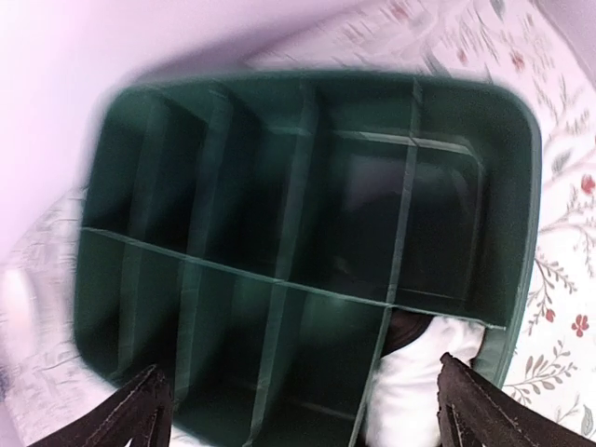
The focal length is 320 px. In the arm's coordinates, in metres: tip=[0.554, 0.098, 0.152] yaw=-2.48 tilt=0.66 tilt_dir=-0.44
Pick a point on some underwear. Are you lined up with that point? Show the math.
Underwear: at (419, 392)
Where the gripper would land if it went straight down: (364, 317)
Gap right in the image ≈ 0.038 m
Gap up in the image ≈ -0.034 m
Image right, in the arm's axes = (cos(yaw), sin(yaw)) = (cos(-2.48), sin(-2.48)) = (-0.789, -0.614)
Image up, in the arm's axes = (-sin(yaw), cos(yaw)) = (0.614, -0.789)
Move = gap right · image right + gap up · image up = 0.038 · (-0.789, -0.614) + (-0.034) · (0.614, -0.789) = (-0.051, 0.003) m
Goal = tip + move = (0.554, 0.098) + (-0.051, 0.003) = (0.503, 0.101) m
Length of the move = √((-0.051)² + 0.003²) = 0.051 m
Lined up (within 0.02 m)? 0.051 ≥ 0.02, so no
